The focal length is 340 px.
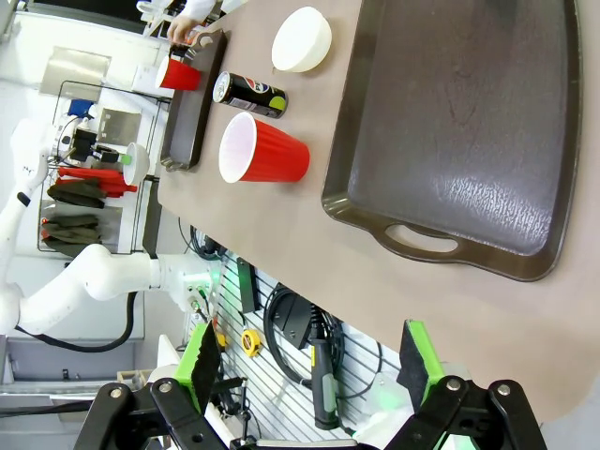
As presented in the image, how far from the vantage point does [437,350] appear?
0.32 m

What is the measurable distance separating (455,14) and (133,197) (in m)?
4.28

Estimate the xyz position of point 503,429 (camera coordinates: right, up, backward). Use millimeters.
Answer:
(57, -55, -71)

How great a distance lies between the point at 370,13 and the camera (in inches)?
15.42

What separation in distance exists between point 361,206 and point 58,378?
5.23 m

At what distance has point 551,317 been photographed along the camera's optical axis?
234 mm

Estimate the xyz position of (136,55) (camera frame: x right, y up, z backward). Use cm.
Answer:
(-203.9, 219.2, -347.5)

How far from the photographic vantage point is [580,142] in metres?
0.22

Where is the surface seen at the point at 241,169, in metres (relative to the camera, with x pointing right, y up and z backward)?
(-0.084, 0.089, -0.470)

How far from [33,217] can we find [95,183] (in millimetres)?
923

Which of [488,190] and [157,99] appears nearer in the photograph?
[488,190]

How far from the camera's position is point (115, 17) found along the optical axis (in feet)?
10.48

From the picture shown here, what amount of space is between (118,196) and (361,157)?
406.8 centimetres

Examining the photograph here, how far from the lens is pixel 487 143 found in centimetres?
28.7

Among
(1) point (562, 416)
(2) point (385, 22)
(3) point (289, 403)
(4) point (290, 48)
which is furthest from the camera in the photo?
(3) point (289, 403)

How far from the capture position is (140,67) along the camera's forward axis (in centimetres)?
345.7

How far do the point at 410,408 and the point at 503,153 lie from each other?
40.1cm

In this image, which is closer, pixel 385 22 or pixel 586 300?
pixel 586 300

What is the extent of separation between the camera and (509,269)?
252 millimetres

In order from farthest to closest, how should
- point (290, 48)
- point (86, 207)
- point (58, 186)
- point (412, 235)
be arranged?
point (86, 207) > point (58, 186) > point (290, 48) > point (412, 235)

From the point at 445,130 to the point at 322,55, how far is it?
0.24 m

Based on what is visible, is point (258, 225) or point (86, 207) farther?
point (86, 207)

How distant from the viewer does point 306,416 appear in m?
0.67
